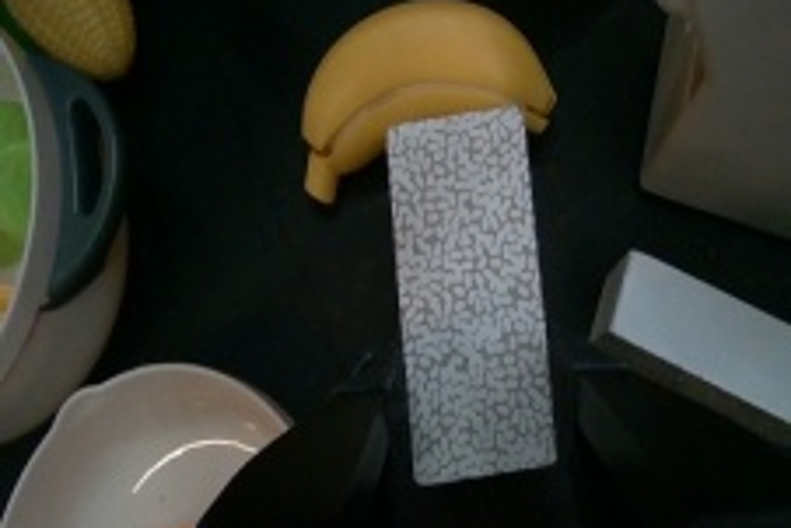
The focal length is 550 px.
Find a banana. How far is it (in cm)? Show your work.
Location: (414, 89)
Edges: (302, 123), (531, 47)
Span in the image = √((531 - 302)² + (123 - 47)²) = 241 px
True span ≈ 8.4 cm
Depth = focal length · true span / span in the image = 550 · 8.4 / 241 = 19.2 cm
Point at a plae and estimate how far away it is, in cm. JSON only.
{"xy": [155, 428], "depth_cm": 19.4}
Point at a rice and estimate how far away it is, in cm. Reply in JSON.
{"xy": [474, 288], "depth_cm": 12.9}
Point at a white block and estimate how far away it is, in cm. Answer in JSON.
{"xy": [729, 347], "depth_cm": 16.4}
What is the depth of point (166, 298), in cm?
21.0
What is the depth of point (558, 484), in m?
0.195
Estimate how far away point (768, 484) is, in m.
0.076
